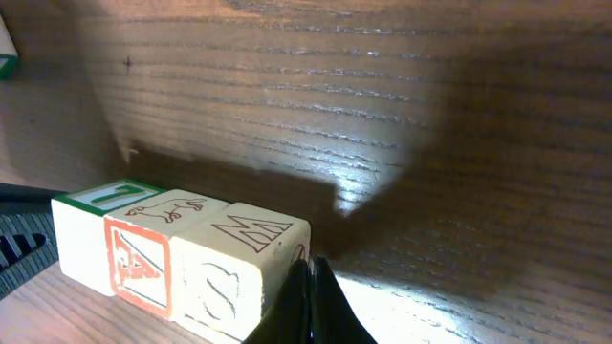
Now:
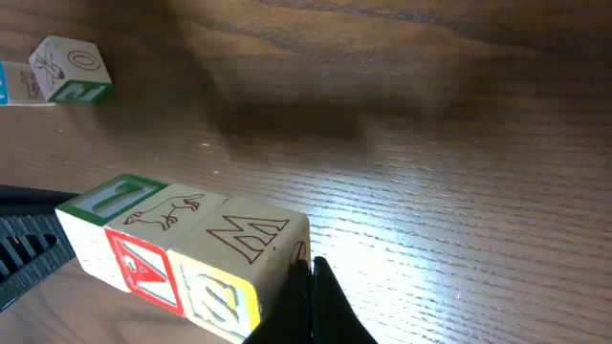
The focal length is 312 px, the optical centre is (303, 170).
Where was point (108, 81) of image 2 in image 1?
[12, 53]
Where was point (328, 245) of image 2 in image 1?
hidden
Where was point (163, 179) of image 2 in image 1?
hidden
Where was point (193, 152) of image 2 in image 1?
[120, 158]
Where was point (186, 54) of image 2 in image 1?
[104, 15]
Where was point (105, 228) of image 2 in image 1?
moved
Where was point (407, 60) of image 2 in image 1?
[443, 30]
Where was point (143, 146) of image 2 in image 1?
[62, 144]
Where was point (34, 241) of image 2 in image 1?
moved
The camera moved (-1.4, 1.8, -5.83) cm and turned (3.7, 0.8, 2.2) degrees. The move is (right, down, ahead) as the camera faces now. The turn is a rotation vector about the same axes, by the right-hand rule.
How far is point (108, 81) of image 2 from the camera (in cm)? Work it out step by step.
In image 1: (12, 53)
Lens distortion: small
Without the rotation = (12, 53) rotated by (-3.7, -0.8, -2.2) degrees = (6, 85)
Shift in x = 6 − 108 = -102 px
Pixels from centre = 6 − 303 = -297 px
Depth = (focal length × move right − pixels from centre × move ahead) ÷ shift = (312 × (-1.4) − (-297) × (-5.83)) ÷ (-102) = (-436.8 − 1731.51) ÷ (-102) = -2168.31 ÷ (-102) = 21.3 cm
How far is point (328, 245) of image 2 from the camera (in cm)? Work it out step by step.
In image 1: hidden, so can't triangulate
Depth ≈ 16.7 cm
